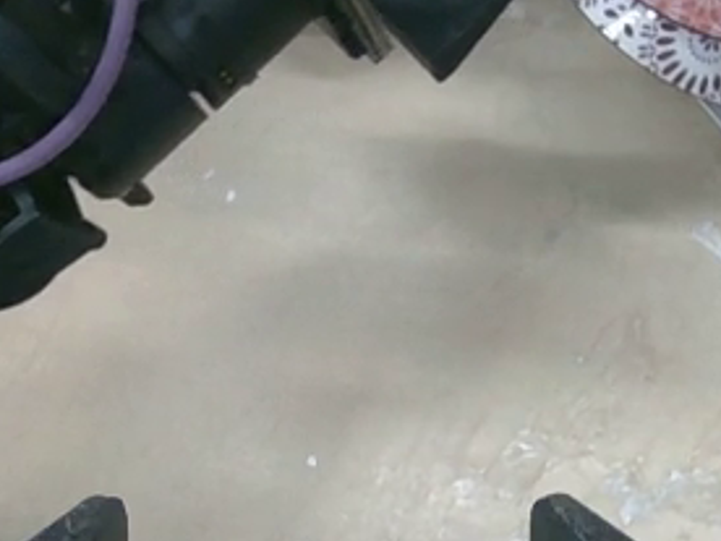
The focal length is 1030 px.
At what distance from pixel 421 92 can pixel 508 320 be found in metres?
0.138

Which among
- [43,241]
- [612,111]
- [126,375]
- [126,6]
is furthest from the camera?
[126,375]

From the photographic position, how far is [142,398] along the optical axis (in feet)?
1.871

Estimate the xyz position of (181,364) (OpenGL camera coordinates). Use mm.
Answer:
(-100, -53, -567)

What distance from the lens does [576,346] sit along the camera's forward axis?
487 millimetres

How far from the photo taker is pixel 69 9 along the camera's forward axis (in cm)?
33.6

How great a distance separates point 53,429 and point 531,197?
11.81 inches

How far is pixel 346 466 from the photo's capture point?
51.0 cm

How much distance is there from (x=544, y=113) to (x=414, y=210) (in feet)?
0.266

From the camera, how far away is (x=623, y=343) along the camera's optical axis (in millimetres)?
479

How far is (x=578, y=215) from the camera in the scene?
0.508m

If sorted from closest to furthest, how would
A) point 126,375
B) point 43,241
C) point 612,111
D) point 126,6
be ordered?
1. point 126,6
2. point 43,241
3. point 612,111
4. point 126,375

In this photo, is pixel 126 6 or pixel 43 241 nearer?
pixel 126 6

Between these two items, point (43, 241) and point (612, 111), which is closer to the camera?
point (43, 241)

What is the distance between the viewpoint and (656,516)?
1.467ft

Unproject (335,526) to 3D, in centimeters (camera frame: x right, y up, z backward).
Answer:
(-1.2, -12.8, -50.2)

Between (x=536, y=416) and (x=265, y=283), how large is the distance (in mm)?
169

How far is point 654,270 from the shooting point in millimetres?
485

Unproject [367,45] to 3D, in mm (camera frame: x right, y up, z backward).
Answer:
(2, 82, -395)

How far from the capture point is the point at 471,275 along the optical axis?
1.703ft

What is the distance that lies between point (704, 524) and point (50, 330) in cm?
38.3

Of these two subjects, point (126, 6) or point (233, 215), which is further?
point (233, 215)

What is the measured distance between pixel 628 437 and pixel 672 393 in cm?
2.8
